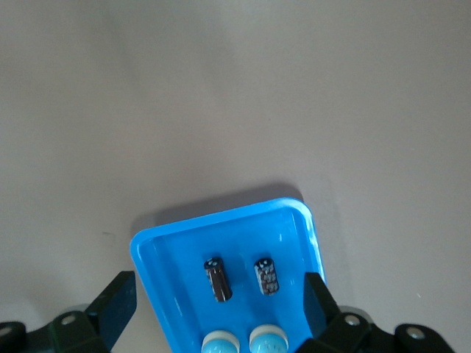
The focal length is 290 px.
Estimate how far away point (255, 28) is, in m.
0.35
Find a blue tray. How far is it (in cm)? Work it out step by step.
Position in the image: (275, 229)
Opposite edges: (152, 304), (321, 267)
Span in pixels = sqrt((321 - 152)**2 + (304 - 267)**2) = 173 px
True span ~ 26.0 cm
Distance from the camera = focal length * true span / span in pixels = 290 * 26.0 / 173 = 43.6 cm
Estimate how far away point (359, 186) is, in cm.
39.9
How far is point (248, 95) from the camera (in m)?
0.37
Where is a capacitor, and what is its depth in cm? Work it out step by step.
Position in the image: (215, 265)
Opposite edges: (211, 258), (224, 301)
Span in pixels = sqrt((224 - 211)**2 + (301 - 258)**2) = 45 px
True span ~ 6.6 cm
Distance from the camera = focal length * true span / span in pixels = 290 * 6.6 / 45 = 42.5 cm
